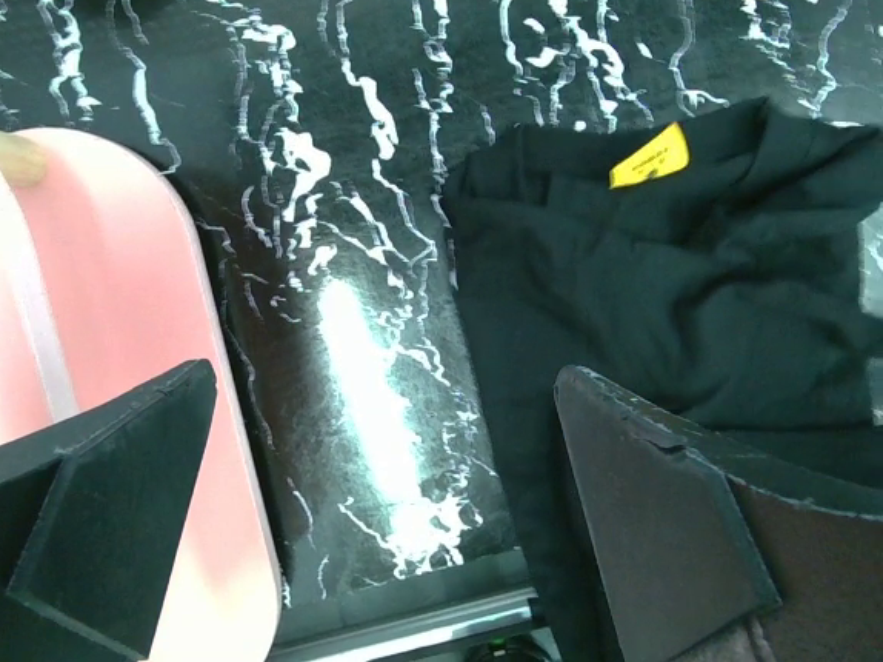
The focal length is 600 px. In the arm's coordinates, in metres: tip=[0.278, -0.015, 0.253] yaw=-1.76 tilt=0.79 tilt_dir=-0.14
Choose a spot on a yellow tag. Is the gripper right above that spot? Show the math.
Yellow tag: pixel (662, 156)
Where the gripper would land: (408, 300)
Offset right in the picture ≈ 0.153 m
Offset up in the picture ≈ 0.091 m
Picture right, in the arm's axes = (cos(yaw), sin(yaw)) = (cos(-1.76), sin(-1.76)) = (-0.188, -0.982)
Picture up, in the arm's axes = (-sin(yaw), cos(yaw)) = (0.982, -0.188)
Move = offset right × picture right + offset up × picture up = 0.153 × (-0.188, -0.982) + 0.091 × (0.982, -0.188) = (0.061, -0.167) m
Target = tip + move = (0.278, -0.015) + (0.061, -0.167) = (0.339, -0.182) m
Distance to move = √(0.061² + (-0.167)²) = 0.178 m
Lined up (within 0.02 m)? 0.178 ≥ 0.02, so no
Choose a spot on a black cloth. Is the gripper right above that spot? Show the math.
Black cloth: pixel (700, 285)
Where the gripper would land: (408, 300)
Offset right in the picture ≈ 0.180 m
Offset up in the picture ≈ 0.014 m
Picture right, in the arm's axes = (cos(yaw), sin(yaw)) = (cos(-1.76), sin(-1.76)) = (-0.188, -0.982)
Picture up, in the arm's axes = (-sin(yaw), cos(yaw)) = (0.982, -0.188)
Move = offset right × picture right + offset up × picture up = 0.180 × (-0.188, -0.982) + 0.014 × (0.982, -0.188) = (-0.020, -0.179) m
Target = tip + move = (0.278, -0.015) + (-0.020, -0.179) = (0.258, -0.194) m
Distance to move = √((-0.020)² + (-0.179)²) = 0.180 m
Lined up (within 0.02 m)? 0.180 ≥ 0.02, so no
